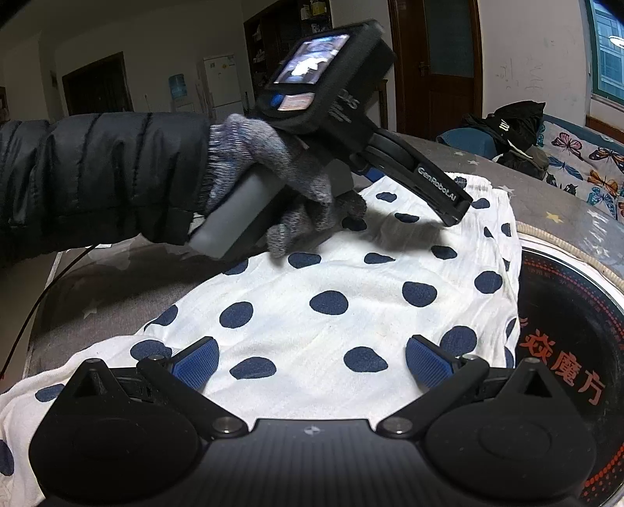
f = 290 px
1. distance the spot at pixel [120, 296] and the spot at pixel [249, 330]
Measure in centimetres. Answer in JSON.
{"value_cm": 15}
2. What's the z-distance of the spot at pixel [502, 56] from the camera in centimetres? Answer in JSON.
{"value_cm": 125}
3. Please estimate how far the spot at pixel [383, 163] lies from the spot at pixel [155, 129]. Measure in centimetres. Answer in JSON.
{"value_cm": 16}
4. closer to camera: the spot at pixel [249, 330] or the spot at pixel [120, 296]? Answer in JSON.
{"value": "spot at pixel [249, 330]"}
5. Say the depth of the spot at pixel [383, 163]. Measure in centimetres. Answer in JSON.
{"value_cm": 18}
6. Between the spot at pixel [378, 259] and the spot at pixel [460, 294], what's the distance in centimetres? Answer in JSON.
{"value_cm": 6}
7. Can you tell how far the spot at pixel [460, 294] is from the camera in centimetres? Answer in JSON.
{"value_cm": 17}
